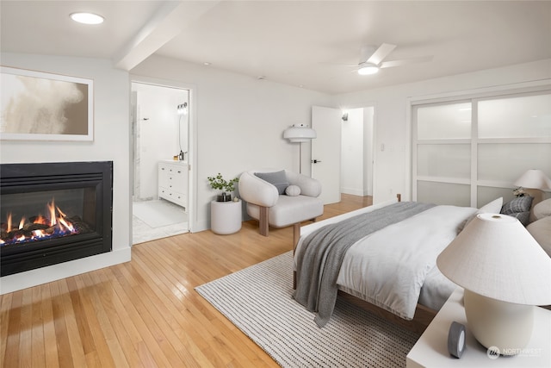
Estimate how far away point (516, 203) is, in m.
2.580
